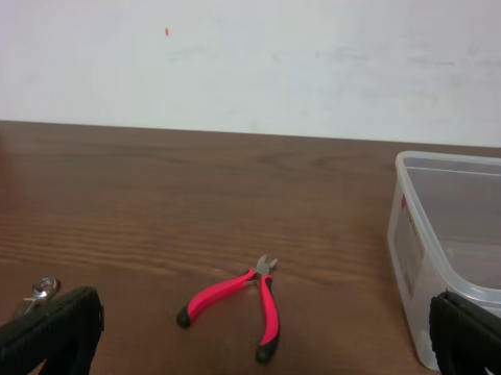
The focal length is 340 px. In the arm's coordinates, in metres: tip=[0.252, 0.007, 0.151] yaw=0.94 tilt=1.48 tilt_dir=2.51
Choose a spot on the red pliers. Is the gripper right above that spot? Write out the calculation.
Red pliers: pixel (227, 288)
Going straight down, the gripper lands: below the picture
Error right in the picture ≈ -0.029 m
Error up in the picture ≈ 0.147 m
Picture right, in the arm's axes = (cos(yaw), sin(yaw)) = (cos(0.94), sin(0.94)) = (0.590, 0.808)
Picture up, in the arm's axes = (-sin(yaw), cos(yaw)) = (-0.808, 0.590)
Move = error right × picture right + error up × picture up = -0.029 × (0.590, 0.808) + 0.147 × (-0.808, 0.590) = (-0.136, 0.063) m
Goal = tip + move = (0.252, 0.007) + (-0.136, 0.063) = (0.116, 0.070) m
Distance to move = √((-0.136)² + 0.063²) = 0.150 m
Lined up (within 0.02 m)? 0.150 ≥ 0.02, so no
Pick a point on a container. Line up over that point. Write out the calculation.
Container: pixel (493, 228)
Going straight down, the gripper lands: below the picture
Error right in the picture ≈ 0.252 m
Error up in the picture ≈ 0.226 m
Picture right, in the arm's axes = (cos(yaw), sin(yaw)) = (cos(0.94), sin(0.94)) = (0.590, 0.808)
Picture up, in the arm's axes = (-sin(yaw), cos(yaw)) = (-0.808, 0.590)
Move = error right × picture right + error up × picture up = 0.252 × (0.590, 0.808) + 0.226 × (-0.808, 0.590) = (-0.034, 0.337) m
Goal = tip + move = (0.252, 0.007) + (-0.034, 0.337) = (0.218, 0.344) m
Distance to move = √((-0.034)² + 0.337²) = 0.339 m
Lined up to begin with (within 0.02 m)? 0.339 ≥ 0.02, so no
